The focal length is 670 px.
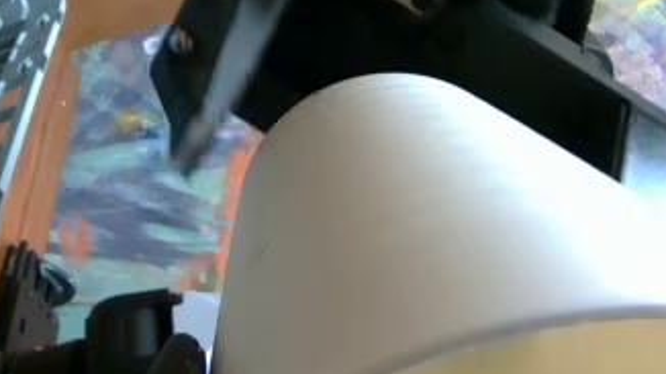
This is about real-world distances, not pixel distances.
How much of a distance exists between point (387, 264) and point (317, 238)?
1.5 cm

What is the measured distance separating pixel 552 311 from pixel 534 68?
0.431ft

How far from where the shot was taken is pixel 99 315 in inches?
18.16

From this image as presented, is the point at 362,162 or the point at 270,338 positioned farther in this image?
the point at 362,162

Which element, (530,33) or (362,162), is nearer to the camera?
(362,162)

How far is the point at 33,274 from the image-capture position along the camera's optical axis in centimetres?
58.1

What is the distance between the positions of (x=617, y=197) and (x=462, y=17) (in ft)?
0.339

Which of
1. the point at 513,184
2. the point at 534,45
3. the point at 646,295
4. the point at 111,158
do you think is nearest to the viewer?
the point at 646,295

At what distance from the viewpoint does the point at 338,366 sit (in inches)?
2.77

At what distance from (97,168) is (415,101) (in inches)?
38.63

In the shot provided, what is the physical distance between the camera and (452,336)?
6.8 cm

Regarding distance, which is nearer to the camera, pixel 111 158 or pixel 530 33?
pixel 530 33

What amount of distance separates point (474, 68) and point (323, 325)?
12.9cm

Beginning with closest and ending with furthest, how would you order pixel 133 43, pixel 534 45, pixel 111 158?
1. pixel 534 45
2. pixel 133 43
3. pixel 111 158

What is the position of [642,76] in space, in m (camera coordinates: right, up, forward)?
(0.452, 0.167, 1.069)

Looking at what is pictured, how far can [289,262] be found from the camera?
93 mm

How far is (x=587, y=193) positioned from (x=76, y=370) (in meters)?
0.447

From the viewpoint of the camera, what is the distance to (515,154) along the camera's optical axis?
0.343 feet

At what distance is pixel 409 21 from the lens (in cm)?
19.2

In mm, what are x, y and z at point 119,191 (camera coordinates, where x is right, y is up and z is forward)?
(-354, -8, 1064)

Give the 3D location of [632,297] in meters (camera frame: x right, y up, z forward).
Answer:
(0.027, -0.010, 0.068)

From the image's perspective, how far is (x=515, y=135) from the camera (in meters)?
0.112

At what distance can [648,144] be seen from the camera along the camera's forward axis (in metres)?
0.184
